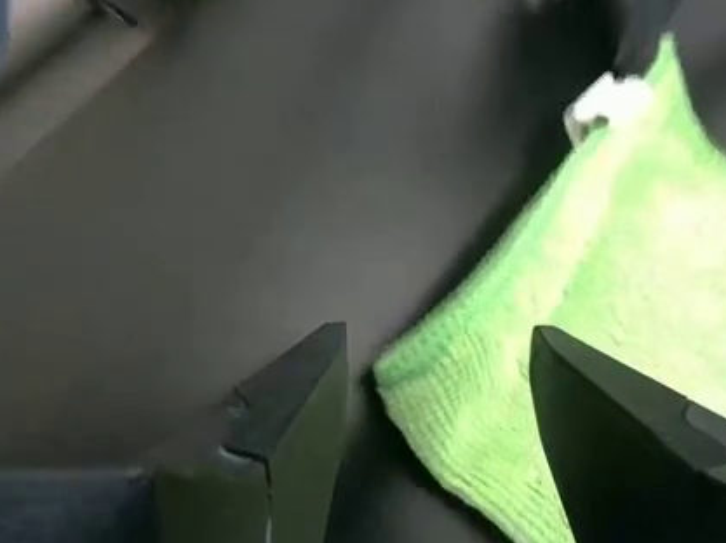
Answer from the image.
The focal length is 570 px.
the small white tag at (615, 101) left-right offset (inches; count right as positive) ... 2.2
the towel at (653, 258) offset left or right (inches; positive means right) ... 2.7
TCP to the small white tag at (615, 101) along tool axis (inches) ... 2.9
